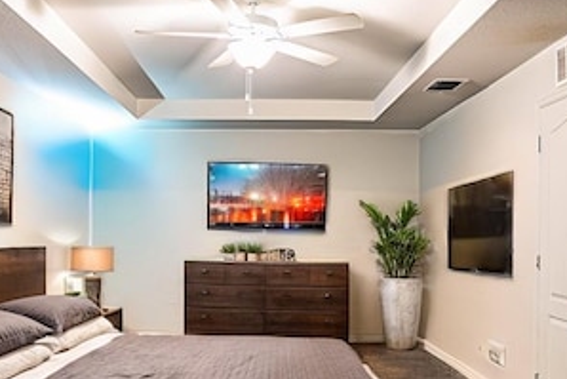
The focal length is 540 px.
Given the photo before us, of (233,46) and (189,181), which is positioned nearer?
(233,46)

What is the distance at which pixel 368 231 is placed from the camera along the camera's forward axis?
633 centimetres

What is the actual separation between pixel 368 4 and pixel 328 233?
3251 mm

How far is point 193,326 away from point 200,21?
3.19m

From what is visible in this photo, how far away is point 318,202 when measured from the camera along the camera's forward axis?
6271 mm

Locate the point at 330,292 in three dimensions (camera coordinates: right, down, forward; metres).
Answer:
(0.48, 1.11, 5.64)

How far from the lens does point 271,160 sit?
6326 mm

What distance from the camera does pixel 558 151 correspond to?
354 centimetres

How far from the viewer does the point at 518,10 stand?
10.2 ft

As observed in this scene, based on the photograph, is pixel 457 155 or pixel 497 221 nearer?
pixel 497 221

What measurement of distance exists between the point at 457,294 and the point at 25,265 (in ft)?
12.8

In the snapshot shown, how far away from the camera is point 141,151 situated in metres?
6.24

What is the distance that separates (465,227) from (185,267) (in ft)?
9.32

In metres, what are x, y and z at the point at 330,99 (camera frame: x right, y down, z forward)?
(0.48, -0.91, 5.83)

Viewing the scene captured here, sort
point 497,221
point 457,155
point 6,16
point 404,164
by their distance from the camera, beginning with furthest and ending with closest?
point 404,164 → point 457,155 → point 497,221 → point 6,16

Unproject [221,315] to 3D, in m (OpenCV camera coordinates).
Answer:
(-0.67, 1.35, 5.58)

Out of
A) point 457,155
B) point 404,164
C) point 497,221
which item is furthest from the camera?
point 404,164

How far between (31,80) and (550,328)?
13.7ft

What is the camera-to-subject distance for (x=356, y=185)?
6362 millimetres

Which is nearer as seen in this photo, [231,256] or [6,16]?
[6,16]

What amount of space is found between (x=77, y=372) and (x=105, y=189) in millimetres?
3777

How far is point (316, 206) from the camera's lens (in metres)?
6.27

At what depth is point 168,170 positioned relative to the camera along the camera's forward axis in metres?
6.26
